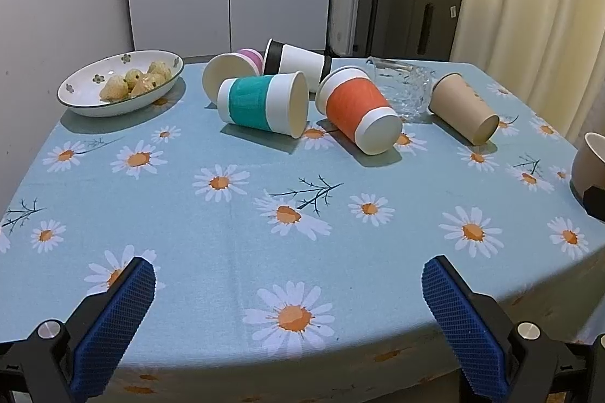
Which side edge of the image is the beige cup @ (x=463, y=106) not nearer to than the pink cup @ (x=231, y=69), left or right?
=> left
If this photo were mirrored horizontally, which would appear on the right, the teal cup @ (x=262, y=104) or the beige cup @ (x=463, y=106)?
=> the teal cup
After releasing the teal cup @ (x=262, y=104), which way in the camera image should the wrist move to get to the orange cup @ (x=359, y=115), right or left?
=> right
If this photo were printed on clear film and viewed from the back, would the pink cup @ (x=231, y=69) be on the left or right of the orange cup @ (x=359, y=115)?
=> right
